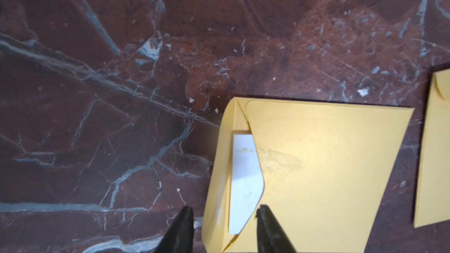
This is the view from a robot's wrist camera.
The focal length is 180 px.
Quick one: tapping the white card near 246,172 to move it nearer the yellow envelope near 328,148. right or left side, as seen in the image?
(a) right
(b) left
b

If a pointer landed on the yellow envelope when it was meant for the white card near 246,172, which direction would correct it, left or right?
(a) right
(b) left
b

